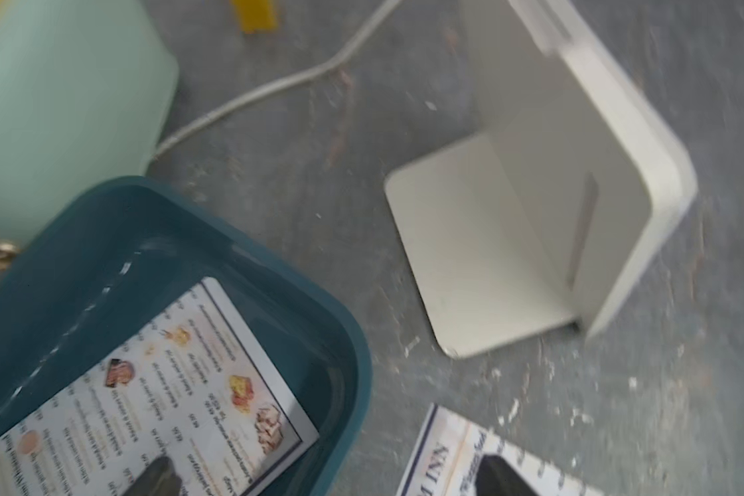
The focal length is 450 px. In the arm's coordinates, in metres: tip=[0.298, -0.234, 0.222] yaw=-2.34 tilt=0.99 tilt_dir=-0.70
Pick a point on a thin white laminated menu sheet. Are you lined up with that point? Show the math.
Thin white laminated menu sheet: pixel (186, 396)
Spot straight below the gripper: (361, 480)
Gap right in the image ≈ -0.120 m
Gap up in the image ≈ 0.048 m
Image right, in the arm's axes = (cos(yaw), sin(yaw)) = (cos(-2.34), sin(-2.34)) = (-0.696, -0.718)
Image up, in the arm's axes = (-sin(yaw), cos(yaw)) = (0.718, -0.696)
Move = gap right × image right + gap up × image up = -0.120 × (-0.696, -0.718) + 0.048 × (0.718, -0.696) = (0.118, 0.053) m
New position = tip + move = (0.298, -0.234) + (0.118, 0.053) = (0.416, -0.181) m
Distance to move = √(0.118² + 0.053²) = 0.129 m
Lined up (within 0.02 m)? 0.129 ≥ 0.02, so no
